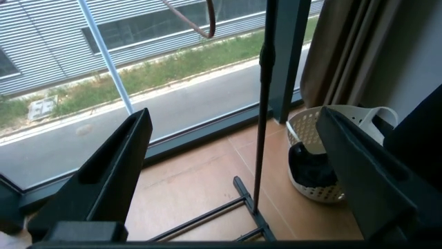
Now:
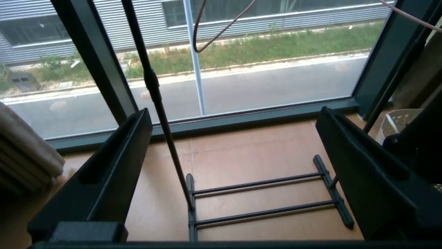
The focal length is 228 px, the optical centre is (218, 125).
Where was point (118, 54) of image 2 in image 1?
[41, 91]
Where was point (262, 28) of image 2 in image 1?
[194, 41]
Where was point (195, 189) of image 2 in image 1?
hidden
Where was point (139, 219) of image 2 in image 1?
out of view
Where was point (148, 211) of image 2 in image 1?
out of view
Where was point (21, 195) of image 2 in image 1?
out of view
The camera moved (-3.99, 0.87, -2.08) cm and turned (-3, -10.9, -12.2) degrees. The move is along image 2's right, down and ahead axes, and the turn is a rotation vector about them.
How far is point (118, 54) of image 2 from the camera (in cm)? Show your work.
In image 1: (41, 91)
Lens distortion: small
Corrected for the turn = (41, 91) rotated by (3, 10.9, 12.2) degrees = (111, 54)
Parallax in x = 111 − 118 = -7 px, too small to triangulate
Depth ≈ 129.4 cm
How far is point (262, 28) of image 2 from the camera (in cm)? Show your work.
In image 1: (194, 41)
Lens distortion: small
Corrected for the turn = (194, 41) rotated by (3, 10.9, 12.2) degrees = (257, 28)
Parallax in x = 257 − 262 = -5 px, too small to triangulate
Depth ≈ 124.5 cm
